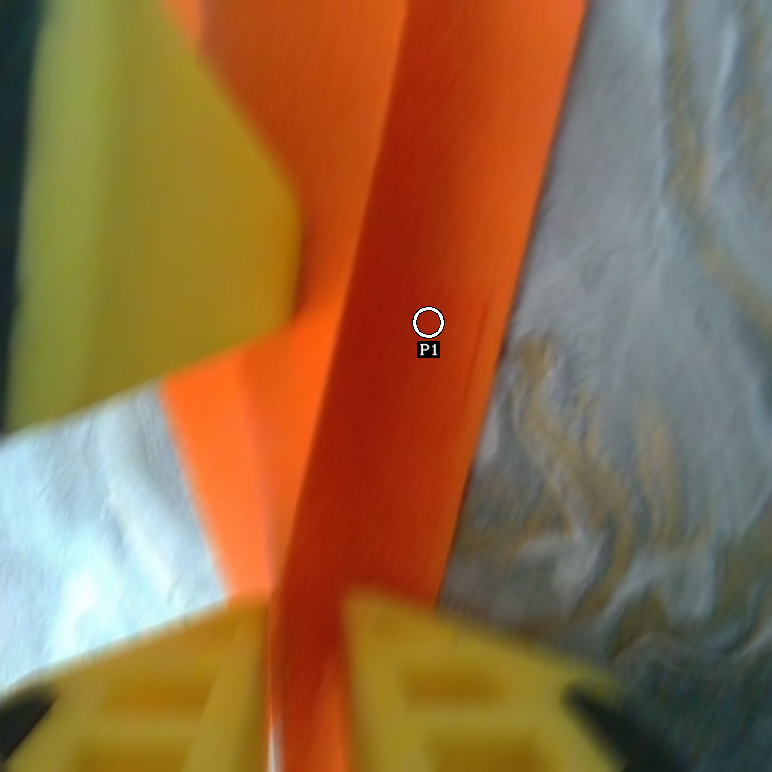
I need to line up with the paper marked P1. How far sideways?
0.6 inches right.
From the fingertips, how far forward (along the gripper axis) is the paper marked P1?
0.3 inches.
